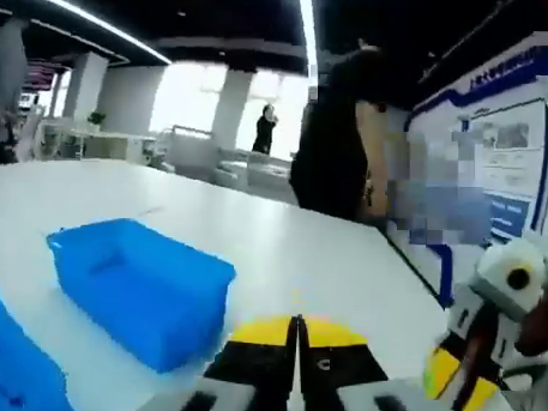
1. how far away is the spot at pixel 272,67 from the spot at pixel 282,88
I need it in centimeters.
~44.8 cm
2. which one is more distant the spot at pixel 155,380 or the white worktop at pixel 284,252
the white worktop at pixel 284,252
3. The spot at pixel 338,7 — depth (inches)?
~84.7 in
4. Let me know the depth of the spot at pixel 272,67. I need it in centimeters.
~426.5 cm
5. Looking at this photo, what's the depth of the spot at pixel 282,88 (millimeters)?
~4411 mm
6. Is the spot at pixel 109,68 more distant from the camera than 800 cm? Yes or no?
no
